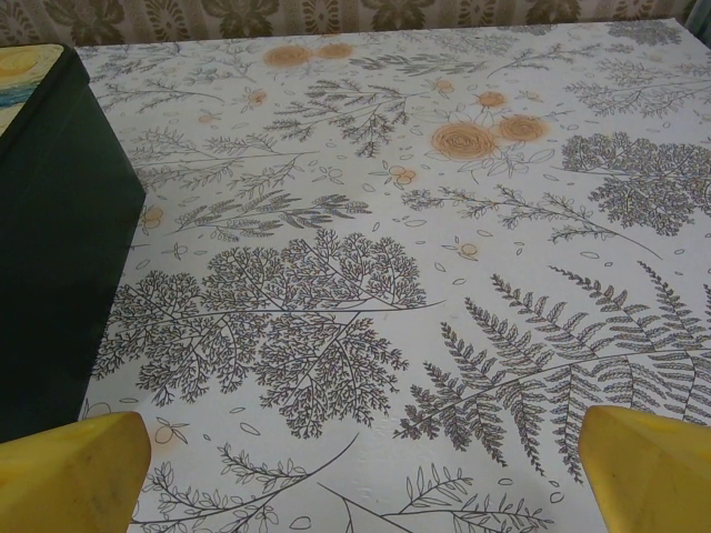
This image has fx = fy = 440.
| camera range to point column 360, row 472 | 154 mm |
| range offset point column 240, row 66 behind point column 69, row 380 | 187 mm |
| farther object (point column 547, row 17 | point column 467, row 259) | Point column 547, row 17 |
